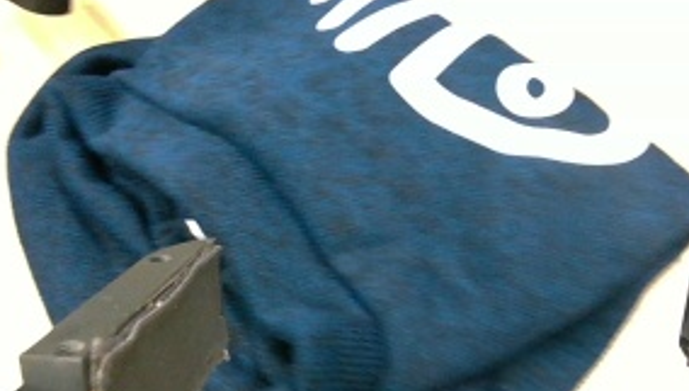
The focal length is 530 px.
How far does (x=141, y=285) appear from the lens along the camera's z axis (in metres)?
0.08

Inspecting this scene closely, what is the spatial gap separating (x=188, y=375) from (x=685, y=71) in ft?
0.72

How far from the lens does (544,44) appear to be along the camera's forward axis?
229 millimetres

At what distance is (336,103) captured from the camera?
16.9cm

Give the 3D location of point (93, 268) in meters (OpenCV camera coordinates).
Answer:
(-0.078, 0.023, 0.174)

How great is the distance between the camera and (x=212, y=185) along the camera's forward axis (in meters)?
0.16

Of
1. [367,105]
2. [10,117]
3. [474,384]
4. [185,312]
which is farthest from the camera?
[10,117]

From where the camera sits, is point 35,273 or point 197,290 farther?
point 35,273

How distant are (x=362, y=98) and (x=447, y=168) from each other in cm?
3.7

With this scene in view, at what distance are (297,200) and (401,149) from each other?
0.112 ft

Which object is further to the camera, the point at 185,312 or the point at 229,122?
the point at 229,122

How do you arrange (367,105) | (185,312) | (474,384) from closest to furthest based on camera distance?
(185,312), (474,384), (367,105)

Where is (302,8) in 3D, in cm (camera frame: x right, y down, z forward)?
(-1.5, -7.0, 20.7)

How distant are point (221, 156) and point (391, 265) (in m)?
0.06

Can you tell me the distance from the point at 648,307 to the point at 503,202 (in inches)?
2.35

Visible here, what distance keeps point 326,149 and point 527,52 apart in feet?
0.39

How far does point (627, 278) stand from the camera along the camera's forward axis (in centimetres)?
14.2

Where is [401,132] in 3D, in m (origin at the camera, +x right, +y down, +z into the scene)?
(0.018, -0.019, 0.161)

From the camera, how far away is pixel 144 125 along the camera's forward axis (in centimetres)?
18.3

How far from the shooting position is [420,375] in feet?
0.43

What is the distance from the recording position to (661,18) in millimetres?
227

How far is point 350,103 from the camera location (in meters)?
0.17
